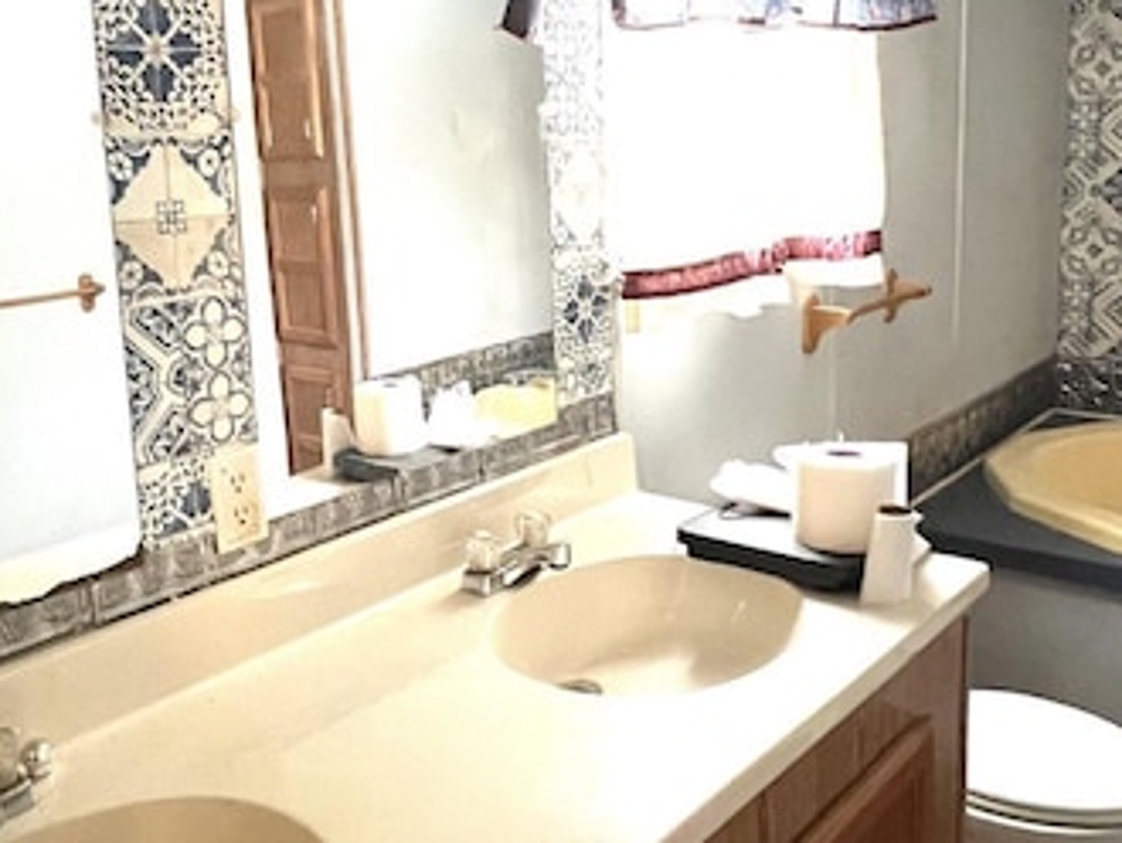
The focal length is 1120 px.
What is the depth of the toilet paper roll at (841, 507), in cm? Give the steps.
Opposite edges: (843, 441), (843, 558)
Actual size: about 14.1 cm
Size in the image = 558 - 441 = 117 px
Depth = focal length * actual size / size in the image = 1120 * 14.1 / 117 = 135.0 cm
